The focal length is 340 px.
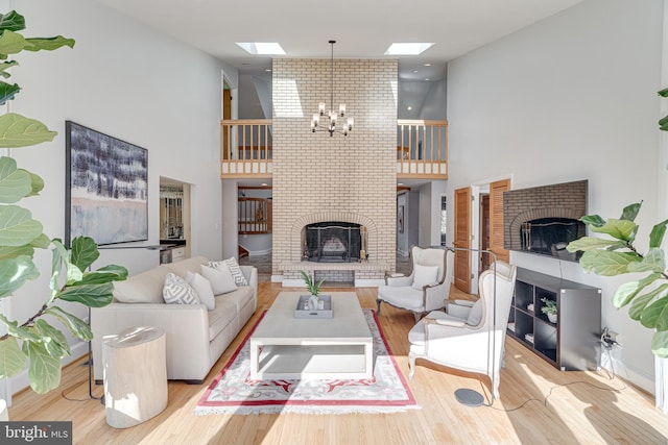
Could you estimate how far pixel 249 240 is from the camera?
36.8 ft

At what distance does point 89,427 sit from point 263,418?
45.4 inches

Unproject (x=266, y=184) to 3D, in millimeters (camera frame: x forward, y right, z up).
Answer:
(9164, -1828, 1020)

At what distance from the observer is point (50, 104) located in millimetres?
3053

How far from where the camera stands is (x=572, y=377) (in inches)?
120

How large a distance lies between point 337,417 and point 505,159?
4.19 m

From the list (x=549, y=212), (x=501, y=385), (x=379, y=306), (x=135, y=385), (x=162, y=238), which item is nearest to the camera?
(x=135, y=385)

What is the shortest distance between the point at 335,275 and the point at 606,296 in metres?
4.47

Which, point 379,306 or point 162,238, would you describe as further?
point 162,238

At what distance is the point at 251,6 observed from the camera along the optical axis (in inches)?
169

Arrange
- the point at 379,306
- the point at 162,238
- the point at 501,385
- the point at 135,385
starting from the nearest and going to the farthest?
the point at 135,385 < the point at 501,385 < the point at 379,306 < the point at 162,238

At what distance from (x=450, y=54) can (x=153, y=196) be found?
5.46 m

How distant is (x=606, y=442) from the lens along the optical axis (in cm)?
217

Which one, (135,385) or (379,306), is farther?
(379,306)

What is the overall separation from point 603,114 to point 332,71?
4.63 metres

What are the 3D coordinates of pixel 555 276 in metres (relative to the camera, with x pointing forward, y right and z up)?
(3.88, 2.55, -0.62)

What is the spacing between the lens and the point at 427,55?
617 centimetres

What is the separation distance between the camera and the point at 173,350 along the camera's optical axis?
280 cm

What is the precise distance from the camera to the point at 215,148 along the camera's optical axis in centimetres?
665

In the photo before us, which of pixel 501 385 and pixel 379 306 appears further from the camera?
pixel 379 306

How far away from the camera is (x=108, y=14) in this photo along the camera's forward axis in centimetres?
384

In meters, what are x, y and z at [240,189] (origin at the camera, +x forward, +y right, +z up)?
(10.86, -3.01, 1.07)

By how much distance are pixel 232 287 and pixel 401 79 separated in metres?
6.61
